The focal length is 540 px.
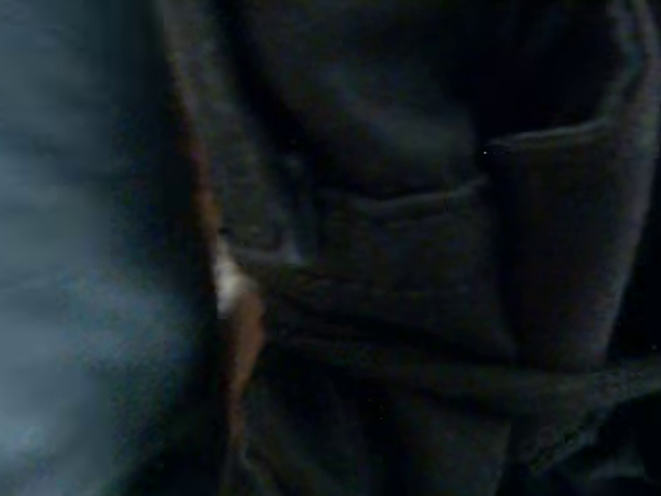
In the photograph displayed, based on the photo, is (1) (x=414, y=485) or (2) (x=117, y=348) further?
(2) (x=117, y=348)

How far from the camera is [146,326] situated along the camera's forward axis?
0.392 ft

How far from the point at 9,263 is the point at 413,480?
8.7 centimetres

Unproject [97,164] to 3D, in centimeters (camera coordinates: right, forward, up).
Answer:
(-4.6, 11.3, 1.7)

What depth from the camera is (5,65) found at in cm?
10.3

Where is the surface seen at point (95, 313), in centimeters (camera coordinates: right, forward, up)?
(-4.8, 11.7, -1.3)

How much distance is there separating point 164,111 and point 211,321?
1.83 inches

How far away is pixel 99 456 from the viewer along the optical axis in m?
0.123

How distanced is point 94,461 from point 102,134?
0.231 ft

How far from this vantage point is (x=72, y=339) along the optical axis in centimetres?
11.7

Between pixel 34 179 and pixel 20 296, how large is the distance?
0.92 inches

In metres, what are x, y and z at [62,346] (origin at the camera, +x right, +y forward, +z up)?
(-0.055, 0.117, -0.020)

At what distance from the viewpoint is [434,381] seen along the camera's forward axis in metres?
0.092

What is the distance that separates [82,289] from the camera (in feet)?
0.379

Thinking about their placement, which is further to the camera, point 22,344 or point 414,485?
point 22,344

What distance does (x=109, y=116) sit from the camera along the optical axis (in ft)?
0.369

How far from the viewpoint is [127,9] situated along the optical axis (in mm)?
108

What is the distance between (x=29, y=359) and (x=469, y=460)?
90 millimetres

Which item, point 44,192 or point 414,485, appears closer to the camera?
point 414,485

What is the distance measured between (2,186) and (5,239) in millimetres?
10

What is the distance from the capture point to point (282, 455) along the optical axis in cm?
9.2
